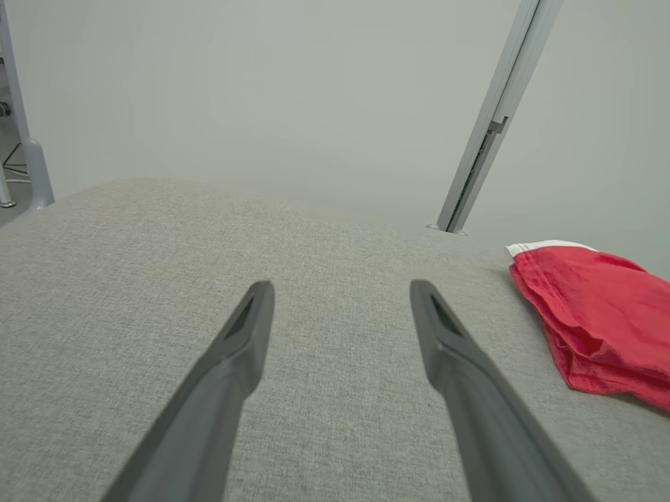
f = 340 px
Check whether the distance from the camera to the surface at (x=249, y=323) exceeds 3.8 cm.
Yes

what depth is the surface at (x=463, y=47) at
A rough figure will do.
69 cm

In this photo, does the surface at (x=134, y=107) lie less than 100 cm from the point the shot was taken from?
Yes

From where the camera is, is the surface at (x=529, y=102) the more distant one compared to the surface at (x=663, y=293)?
Yes

How far back from the lens is the surface at (x=604, y=376)? A rough figure will do.
24 cm

How far does the camera sit from the surface at (x=240, y=109)? A rough figure will do.
78 cm

need distance the surface at (x=663, y=293) to the surface at (x=529, y=102)
A rough figure will do.
59 cm

